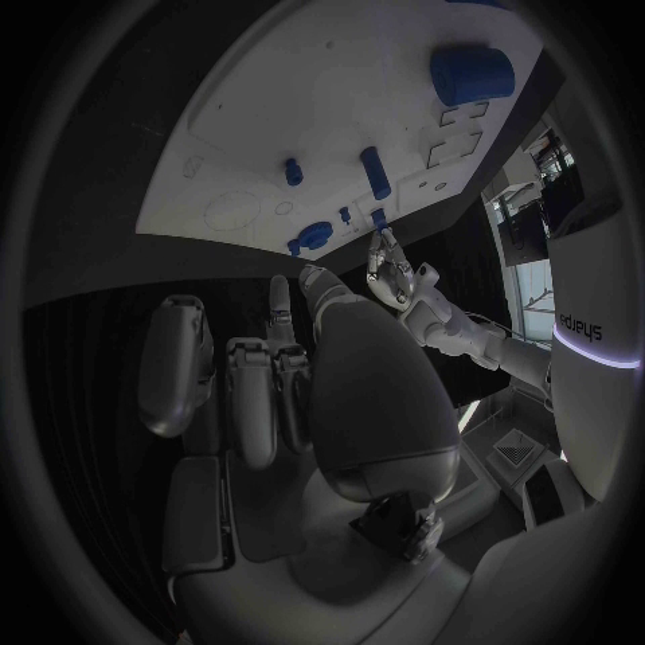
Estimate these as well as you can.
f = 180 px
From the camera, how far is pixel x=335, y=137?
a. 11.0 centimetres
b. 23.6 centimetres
a
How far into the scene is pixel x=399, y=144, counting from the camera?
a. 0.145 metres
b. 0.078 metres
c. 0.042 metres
a
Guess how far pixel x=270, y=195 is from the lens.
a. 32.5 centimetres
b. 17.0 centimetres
b
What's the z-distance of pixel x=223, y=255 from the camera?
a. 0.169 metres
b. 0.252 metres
b
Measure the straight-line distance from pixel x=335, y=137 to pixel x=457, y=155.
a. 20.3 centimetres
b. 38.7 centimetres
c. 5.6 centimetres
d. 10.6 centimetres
a
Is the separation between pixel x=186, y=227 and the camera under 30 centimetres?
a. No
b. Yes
b
